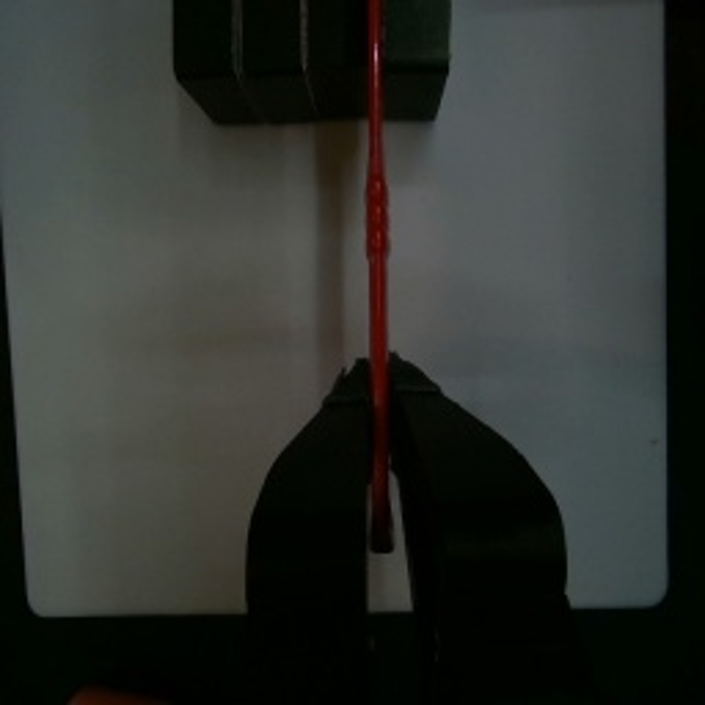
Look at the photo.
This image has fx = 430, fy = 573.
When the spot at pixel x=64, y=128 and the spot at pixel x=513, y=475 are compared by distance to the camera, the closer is the spot at pixel x=513, y=475.
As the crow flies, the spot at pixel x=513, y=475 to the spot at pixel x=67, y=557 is 20 cm.
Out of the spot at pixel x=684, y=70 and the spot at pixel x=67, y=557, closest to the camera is the spot at pixel x=684, y=70.
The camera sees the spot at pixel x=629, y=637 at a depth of 18 cm.
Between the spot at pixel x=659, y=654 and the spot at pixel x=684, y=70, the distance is 18 cm.
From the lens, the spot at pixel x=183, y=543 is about 19 cm away.
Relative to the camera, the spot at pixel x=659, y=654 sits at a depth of 18 cm.
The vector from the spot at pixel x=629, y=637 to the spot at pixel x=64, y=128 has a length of 28 cm.
